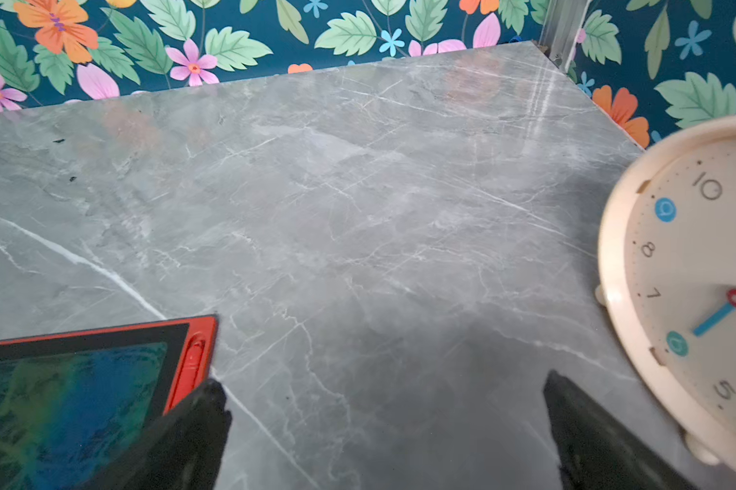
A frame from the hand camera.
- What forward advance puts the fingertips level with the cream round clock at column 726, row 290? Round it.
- Approx. 2 inches.
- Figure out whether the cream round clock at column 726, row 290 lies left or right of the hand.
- Right for the cream round clock at column 726, row 290.
